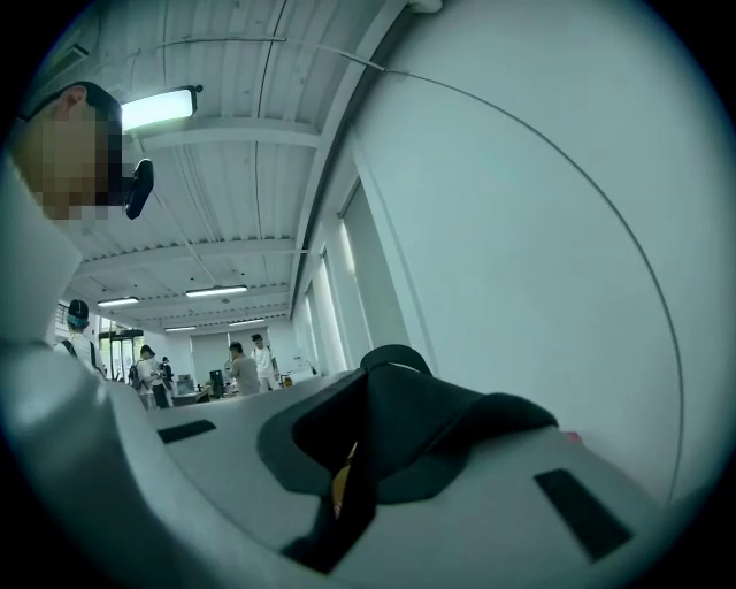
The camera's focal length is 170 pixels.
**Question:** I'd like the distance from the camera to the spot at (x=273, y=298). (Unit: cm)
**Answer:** Around 409.2 centimetres.

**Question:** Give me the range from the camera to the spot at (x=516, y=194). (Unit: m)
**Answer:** Somewhere near 0.364 metres.

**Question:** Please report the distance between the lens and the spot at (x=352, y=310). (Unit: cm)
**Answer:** Somewhere near 157.1 centimetres.

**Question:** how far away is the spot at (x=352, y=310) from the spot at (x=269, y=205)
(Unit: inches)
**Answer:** I'd say 65.2 inches.

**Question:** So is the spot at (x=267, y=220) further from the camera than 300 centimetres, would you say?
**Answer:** no

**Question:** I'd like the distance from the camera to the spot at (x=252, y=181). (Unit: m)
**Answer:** That's 1.454 metres.

